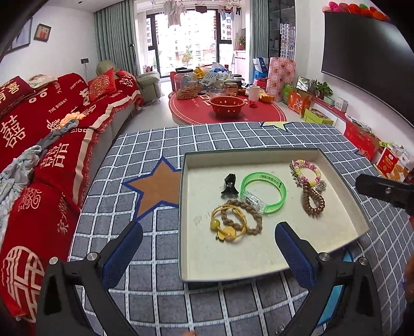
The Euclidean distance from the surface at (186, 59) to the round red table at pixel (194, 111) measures 157.8 in.
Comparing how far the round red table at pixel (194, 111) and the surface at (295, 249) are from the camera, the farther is the round red table at pixel (194, 111).
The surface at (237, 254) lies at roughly 7.1 in from the camera.
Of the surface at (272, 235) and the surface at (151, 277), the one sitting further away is the surface at (272, 235).
